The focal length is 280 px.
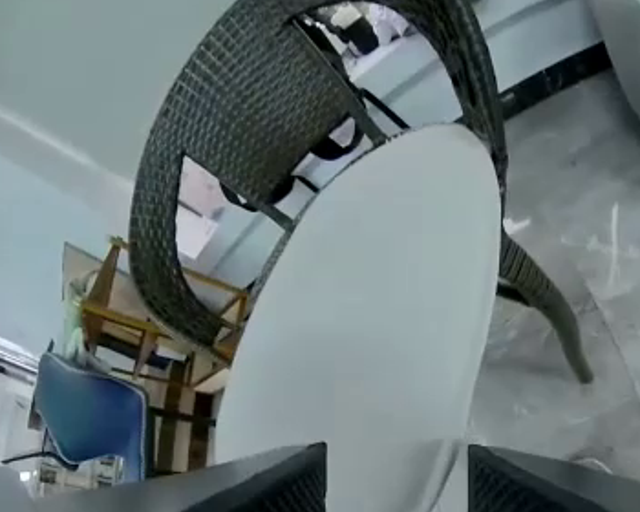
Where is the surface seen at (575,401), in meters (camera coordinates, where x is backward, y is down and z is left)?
(-0.299, 0.238, -0.434)

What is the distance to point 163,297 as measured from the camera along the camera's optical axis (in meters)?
0.422

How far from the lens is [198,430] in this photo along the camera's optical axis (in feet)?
4.053

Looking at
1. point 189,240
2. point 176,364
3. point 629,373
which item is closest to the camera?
point 629,373

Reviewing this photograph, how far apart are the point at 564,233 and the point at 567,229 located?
0.041ft

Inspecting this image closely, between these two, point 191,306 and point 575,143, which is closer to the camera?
point 191,306

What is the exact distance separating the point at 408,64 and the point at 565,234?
0.603 metres

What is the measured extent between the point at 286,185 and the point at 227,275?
0.917 meters

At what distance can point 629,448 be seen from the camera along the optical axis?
0.185 meters

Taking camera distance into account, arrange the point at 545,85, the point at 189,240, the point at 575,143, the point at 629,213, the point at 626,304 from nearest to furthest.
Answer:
the point at 626,304
the point at 629,213
the point at 575,143
the point at 545,85
the point at 189,240

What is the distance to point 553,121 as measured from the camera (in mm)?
609

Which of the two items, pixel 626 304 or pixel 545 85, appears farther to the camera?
pixel 545 85

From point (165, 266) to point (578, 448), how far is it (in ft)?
2.503

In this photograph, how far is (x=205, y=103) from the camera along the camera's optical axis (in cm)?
45.5

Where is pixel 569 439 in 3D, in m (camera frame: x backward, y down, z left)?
(-0.273, 0.302, -0.414)

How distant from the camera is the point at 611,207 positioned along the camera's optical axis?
388 millimetres

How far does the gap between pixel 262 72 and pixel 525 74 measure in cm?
75.4

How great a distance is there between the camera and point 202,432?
1242 millimetres

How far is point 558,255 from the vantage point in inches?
17.70

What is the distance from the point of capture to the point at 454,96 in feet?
2.393

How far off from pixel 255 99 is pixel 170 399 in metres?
1.756

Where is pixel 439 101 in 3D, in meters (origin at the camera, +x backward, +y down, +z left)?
(-0.751, -0.479, -0.328)

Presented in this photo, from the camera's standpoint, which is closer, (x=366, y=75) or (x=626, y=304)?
(x=626, y=304)
